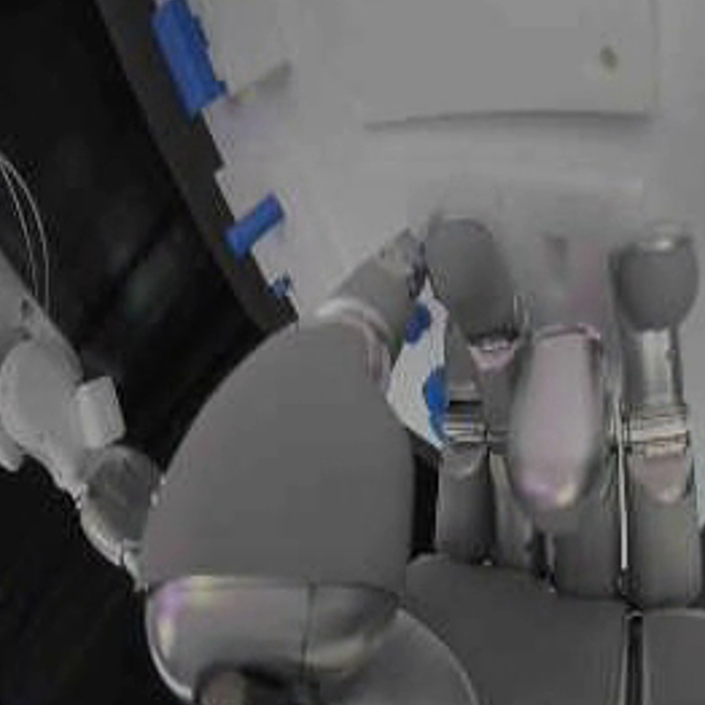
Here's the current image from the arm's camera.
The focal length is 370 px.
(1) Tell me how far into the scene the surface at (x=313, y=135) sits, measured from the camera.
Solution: ~178 millimeters.
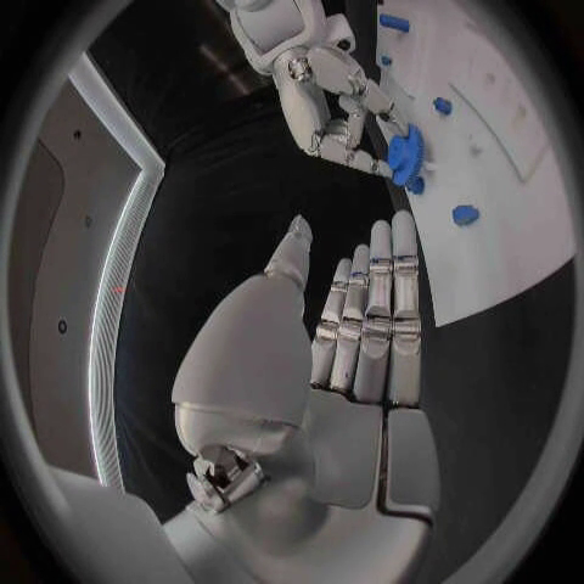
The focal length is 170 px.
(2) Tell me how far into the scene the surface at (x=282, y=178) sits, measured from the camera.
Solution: ~894 millimeters.
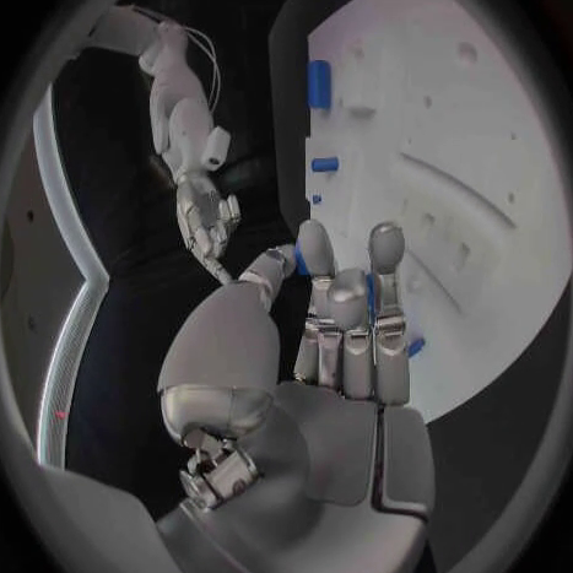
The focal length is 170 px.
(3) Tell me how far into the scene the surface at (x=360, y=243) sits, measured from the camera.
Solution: ~220 millimeters.
